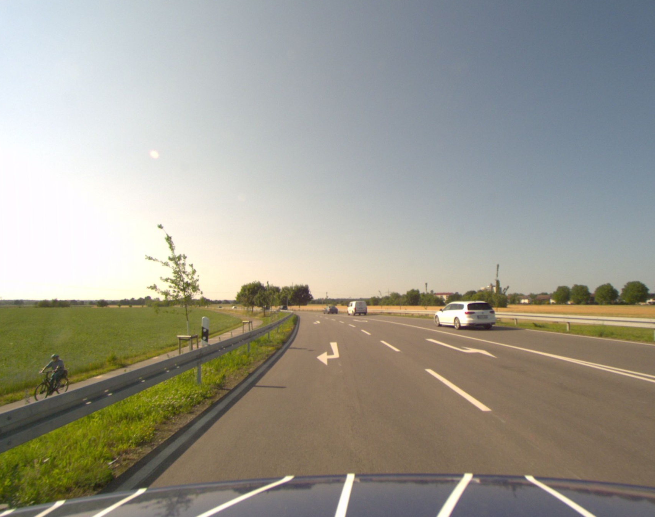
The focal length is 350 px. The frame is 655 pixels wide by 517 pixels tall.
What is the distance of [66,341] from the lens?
117ft

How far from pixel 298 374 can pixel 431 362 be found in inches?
140

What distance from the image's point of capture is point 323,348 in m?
12.6

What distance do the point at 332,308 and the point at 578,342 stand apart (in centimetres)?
5017

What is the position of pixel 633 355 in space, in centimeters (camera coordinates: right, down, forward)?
(830, 262, 860)

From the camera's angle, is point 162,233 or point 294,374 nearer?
point 294,374

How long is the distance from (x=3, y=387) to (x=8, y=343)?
24.8 metres

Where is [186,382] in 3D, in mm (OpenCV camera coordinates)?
(-2771, 2479, 6827)

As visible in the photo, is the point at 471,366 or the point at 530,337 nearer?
the point at 471,366

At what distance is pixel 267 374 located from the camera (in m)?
8.16

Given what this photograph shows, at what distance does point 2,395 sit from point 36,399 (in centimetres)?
284

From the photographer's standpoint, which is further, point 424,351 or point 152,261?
point 152,261

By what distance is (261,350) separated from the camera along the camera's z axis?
12.1 m

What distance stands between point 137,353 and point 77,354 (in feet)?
13.5

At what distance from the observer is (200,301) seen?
14.3 m

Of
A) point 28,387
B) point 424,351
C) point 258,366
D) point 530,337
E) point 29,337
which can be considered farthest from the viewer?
point 29,337

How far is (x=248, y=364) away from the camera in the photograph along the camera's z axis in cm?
937

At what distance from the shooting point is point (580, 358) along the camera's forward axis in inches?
339

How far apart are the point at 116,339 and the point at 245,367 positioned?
34.8 meters

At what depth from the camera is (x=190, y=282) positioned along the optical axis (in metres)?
14.5

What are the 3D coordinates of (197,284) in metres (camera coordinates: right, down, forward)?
(-5.27, 1.12, 14.62)

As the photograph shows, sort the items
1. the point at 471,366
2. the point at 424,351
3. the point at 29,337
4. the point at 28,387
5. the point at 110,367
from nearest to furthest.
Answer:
the point at 471,366, the point at 424,351, the point at 28,387, the point at 110,367, the point at 29,337

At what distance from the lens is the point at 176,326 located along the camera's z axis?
53.1 meters
